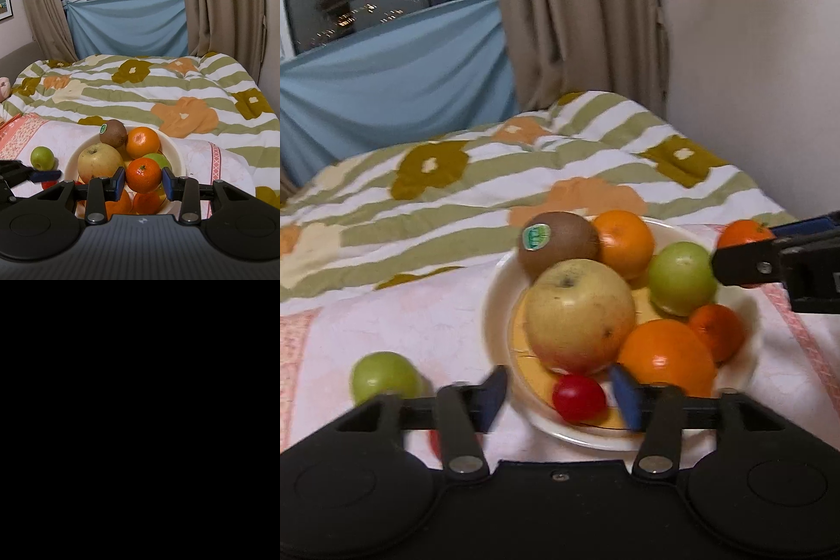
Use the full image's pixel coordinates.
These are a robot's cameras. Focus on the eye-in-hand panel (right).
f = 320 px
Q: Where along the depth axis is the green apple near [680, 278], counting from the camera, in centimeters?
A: The depth is 20.7cm.
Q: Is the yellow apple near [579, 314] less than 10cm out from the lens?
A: No
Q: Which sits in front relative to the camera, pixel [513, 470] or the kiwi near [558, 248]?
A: It's pixel [513, 470].
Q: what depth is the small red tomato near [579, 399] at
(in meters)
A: Estimated at 0.171m.
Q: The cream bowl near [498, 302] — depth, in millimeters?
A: That's 236mm.
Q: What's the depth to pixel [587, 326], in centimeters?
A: 17.4cm, roughly.
